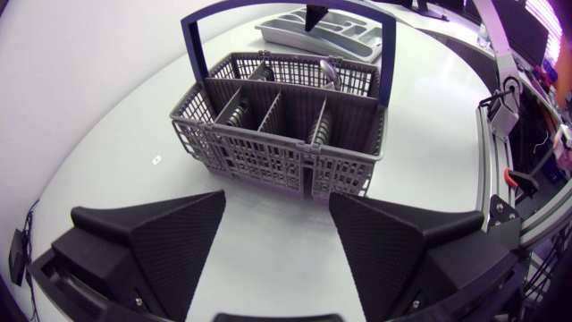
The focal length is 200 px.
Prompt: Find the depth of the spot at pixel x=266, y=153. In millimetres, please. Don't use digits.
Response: One hundred ninety-five millimetres.

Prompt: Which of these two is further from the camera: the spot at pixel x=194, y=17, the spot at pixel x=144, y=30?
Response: The spot at pixel x=144, y=30.

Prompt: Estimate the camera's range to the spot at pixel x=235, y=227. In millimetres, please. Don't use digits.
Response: Two hundred thirty-eight millimetres.

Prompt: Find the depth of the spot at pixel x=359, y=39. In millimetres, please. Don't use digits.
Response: Four hundred sixty-five millimetres.

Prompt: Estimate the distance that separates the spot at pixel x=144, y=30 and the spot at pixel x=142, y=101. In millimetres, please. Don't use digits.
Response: Two hundred forty-seven millimetres.

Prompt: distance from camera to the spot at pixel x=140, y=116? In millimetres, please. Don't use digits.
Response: Four hundred seventeen millimetres.

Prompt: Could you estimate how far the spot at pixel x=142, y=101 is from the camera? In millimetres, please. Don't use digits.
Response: Four hundred sixty-two millimetres.

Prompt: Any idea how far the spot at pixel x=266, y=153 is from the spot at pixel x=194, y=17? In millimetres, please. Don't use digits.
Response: One hundred sixty-seven millimetres.

